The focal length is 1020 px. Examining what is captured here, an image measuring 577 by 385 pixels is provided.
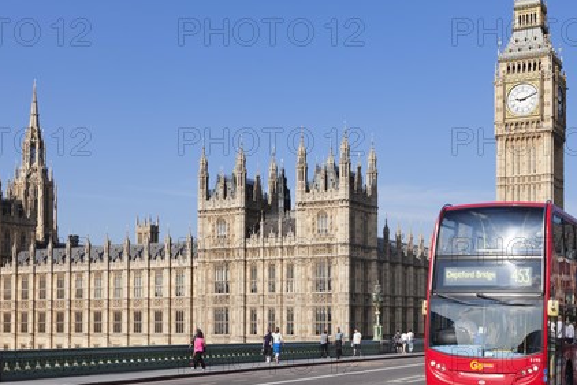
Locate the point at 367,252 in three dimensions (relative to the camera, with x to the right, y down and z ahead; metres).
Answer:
(6.10, 4.67, 79.20)

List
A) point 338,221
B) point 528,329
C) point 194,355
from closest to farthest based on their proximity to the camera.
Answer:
point 528,329 < point 194,355 < point 338,221

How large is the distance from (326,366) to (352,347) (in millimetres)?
11942

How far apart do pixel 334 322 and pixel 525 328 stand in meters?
56.2

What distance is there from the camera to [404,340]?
6435 centimetres

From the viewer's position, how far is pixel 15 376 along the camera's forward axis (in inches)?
1222

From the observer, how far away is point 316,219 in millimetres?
78254

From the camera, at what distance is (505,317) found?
2100 centimetres

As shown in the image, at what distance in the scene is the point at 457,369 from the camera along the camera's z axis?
2143 cm

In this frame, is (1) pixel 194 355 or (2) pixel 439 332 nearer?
(2) pixel 439 332

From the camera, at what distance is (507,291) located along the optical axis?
824 inches

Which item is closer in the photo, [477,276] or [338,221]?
[477,276]

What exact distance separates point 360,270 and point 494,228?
57.0 metres

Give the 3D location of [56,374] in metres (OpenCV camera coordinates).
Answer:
(-7.46, 5.86, 33.16)

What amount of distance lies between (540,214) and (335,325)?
5624 cm

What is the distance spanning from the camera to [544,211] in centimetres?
2117

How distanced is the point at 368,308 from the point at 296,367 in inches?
1372

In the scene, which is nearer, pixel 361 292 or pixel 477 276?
pixel 477 276

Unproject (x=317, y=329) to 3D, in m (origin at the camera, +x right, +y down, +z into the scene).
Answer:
(2.25, 10.44, 78.05)

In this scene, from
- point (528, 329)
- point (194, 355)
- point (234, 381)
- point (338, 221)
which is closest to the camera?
point (528, 329)

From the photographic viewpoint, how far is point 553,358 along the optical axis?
21.5 metres

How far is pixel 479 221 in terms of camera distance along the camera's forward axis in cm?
2138

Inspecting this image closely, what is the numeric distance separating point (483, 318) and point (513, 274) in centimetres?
111
